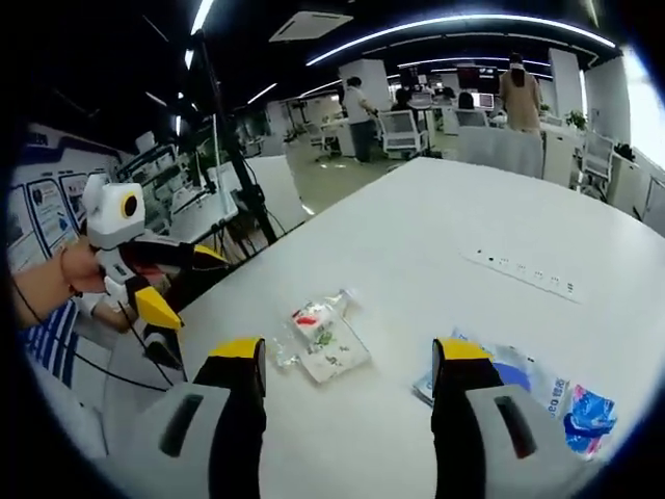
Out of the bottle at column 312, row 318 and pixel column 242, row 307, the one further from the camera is pixel column 242, row 307.
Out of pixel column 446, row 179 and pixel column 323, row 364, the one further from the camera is pixel column 446, row 179.
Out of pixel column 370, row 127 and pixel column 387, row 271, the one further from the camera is pixel column 370, row 127.
